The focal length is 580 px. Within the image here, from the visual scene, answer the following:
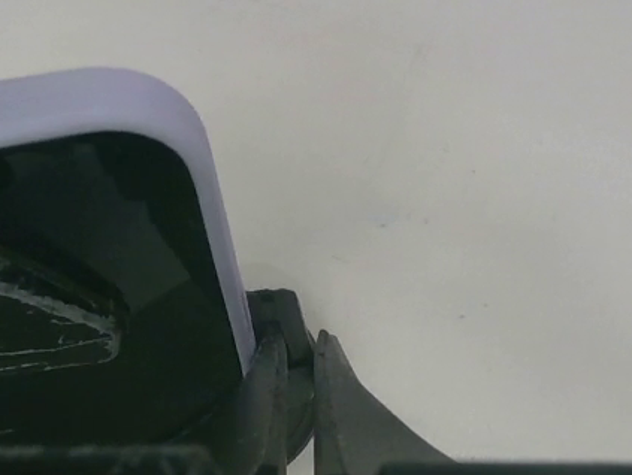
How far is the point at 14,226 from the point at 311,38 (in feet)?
1.269

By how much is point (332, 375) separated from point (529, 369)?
10.58 inches

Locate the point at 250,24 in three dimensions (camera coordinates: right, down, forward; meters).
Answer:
(-0.051, -0.164, 0.461)

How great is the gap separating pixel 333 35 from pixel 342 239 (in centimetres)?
16.8

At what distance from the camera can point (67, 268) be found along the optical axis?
10.8cm

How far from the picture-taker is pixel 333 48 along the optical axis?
44.7 cm

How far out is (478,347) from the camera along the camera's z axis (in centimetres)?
35.2

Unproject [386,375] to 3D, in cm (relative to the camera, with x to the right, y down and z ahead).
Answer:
(4.2, 8.4, 34.9)

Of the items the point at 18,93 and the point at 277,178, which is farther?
the point at 277,178

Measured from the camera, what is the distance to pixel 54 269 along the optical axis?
0.106 meters

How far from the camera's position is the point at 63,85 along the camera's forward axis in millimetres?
88

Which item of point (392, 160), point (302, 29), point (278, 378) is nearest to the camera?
point (278, 378)

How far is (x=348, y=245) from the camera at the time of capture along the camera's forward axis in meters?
0.383

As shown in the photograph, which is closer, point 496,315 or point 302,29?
point 496,315

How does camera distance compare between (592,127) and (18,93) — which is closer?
(18,93)

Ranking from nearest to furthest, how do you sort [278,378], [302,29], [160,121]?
[160,121] < [278,378] < [302,29]

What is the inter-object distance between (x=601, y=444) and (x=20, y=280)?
33.1cm

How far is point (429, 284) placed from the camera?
1.213ft

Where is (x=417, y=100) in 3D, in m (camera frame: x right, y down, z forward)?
(0.072, -0.097, 0.424)

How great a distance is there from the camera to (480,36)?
0.443 metres

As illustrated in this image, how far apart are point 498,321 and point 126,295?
0.286 m

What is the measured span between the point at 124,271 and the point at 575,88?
39.4cm

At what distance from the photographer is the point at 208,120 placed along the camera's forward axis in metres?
0.429
